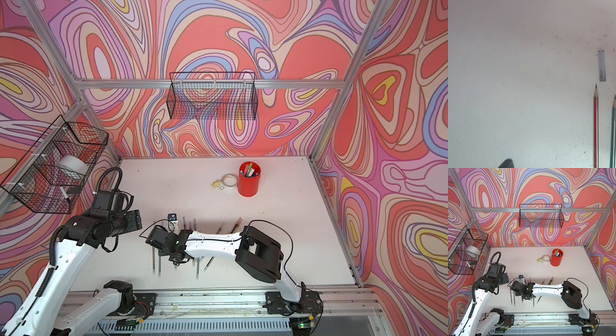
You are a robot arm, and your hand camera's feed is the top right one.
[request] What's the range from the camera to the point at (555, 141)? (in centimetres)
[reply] 29.4
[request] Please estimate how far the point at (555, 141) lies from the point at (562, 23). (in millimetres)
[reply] 177
